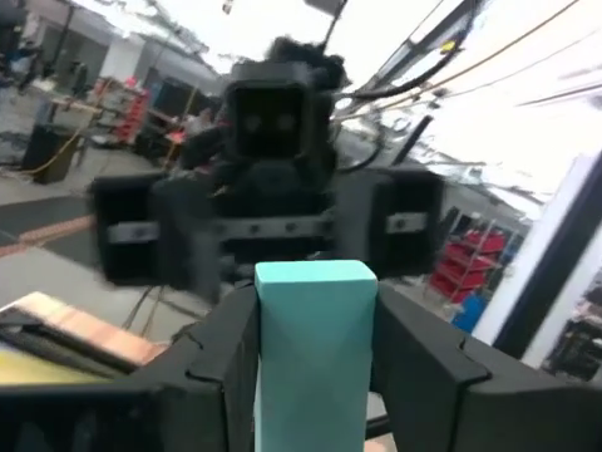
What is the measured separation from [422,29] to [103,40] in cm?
371.0

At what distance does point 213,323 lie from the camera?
78 millimetres

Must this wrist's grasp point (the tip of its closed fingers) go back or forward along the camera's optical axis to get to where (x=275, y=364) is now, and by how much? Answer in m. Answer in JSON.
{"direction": "back", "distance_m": 0.018}

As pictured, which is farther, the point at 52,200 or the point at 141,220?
the point at 52,200

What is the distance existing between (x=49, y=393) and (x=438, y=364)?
56 mm

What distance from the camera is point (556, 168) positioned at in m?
4.207

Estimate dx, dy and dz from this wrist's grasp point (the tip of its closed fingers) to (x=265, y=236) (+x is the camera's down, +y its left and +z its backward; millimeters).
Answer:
(-14, 23, -106)

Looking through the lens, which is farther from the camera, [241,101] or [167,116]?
[167,116]

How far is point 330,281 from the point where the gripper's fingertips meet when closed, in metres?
0.021

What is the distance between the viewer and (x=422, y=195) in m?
0.221

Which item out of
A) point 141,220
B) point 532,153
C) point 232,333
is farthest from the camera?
point 532,153

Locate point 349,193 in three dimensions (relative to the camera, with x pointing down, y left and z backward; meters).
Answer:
(-0.016, -0.023, -0.200)

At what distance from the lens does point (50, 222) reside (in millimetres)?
3044

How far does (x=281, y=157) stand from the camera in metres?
0.220

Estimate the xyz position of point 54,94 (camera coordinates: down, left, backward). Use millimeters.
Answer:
(-1343, 2525, -3999)

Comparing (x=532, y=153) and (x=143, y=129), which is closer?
(x=532, y=153)

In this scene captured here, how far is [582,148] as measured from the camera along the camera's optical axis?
3843 mm

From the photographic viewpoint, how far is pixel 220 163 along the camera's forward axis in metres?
0.219

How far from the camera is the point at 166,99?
4.995 metres

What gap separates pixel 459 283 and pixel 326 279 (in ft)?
17.154

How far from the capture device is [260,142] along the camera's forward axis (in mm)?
218

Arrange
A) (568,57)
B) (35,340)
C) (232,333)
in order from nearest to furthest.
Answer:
(232,333) < (35,340) < (568,57)

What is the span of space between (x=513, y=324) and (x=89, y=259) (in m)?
2.888

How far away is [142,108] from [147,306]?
3224 millimetres

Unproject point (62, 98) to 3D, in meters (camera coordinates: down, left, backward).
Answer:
(-1.315, 2.468, -4.037)

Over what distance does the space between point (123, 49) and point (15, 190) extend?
222.2 centimetres

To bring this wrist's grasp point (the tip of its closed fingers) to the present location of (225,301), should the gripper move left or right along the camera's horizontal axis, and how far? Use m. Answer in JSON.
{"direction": "left", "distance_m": 0.021}
